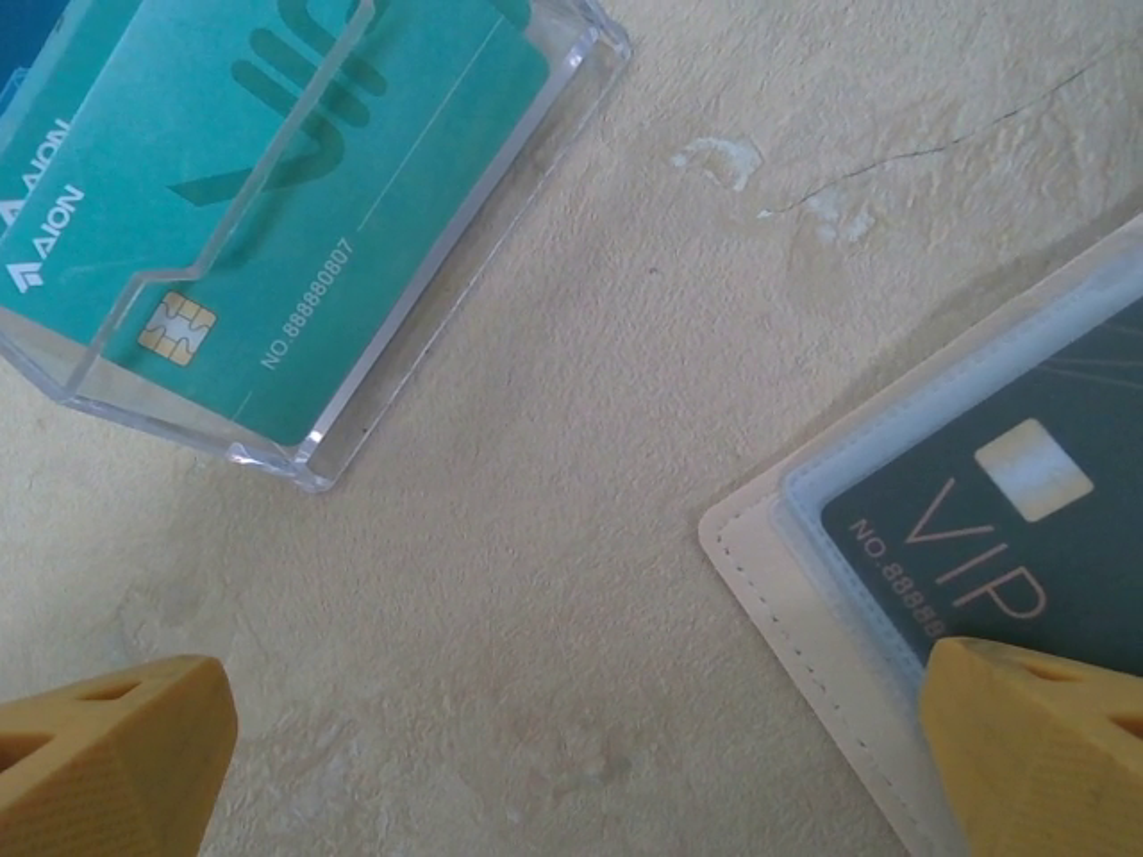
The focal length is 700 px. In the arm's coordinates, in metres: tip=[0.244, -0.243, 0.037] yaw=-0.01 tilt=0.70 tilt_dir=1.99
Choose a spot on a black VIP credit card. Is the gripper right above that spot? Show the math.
Black VIP credit card: pixel (983, 520)
Spot straight below the gripper: (616, 652)
Gap right in the image ≈ 0.054 m
Gap up in the image ≈ 0.022 m
Image right, in the arm's axes = (cos(yaw), sin(yaw)) = (cos(-0.01), sin(-0.01)) = (1.000, -0.010)
Image up, in the arm's axes = (-sin(yaw), cos(yaw)) = (0.010, 1.000)
Move = gap right * image right + gap up * image up = 0.054 * (1.000, -0.010) + 0.022 * (0.010, 1.000) = (0.054, 0.021) m
Goal = tip + move = (0.244, -0.243) + (0.054, 0.021) = (0.298, -0.222) m
Distance to move = sqrt(0.054^2 + 0.021^2) = 0.058 m
Lined up (within 0.02 m)? 0.058 >= 0.02, so no
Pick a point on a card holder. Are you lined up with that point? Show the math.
Card holder: pixel (813, 590)
Spot straight below the gripper: (616, 652)
Gap right in the image ≈ 0.031 m
Gap up in the image ≈ 0.011 m
Image right, in the arm's axes = (cos(yaw), sin(yaw)) = (cos(-0.01), sin(-0.01)) = (1.000, -0.010)
Image up, in the arm's axes = (-sin(yaw), cos(yaw)) = (0.010, 1.000)
Move = gap right * image right + gap up * image up = 0.031 * (1.000, -0.010) + 0.011 * (0.010, 1.000) = (0.031, 0.011) m
Goal = tip + move = (0.244, -0.243) + (0.031, 0.011) = (0.275, -0.232) m
Distance to move = sqrt(0.031^2 + 0.011^2) = 0.033 m
Lined up (within 0.02 m)? 0.033 >= 0.02, so no
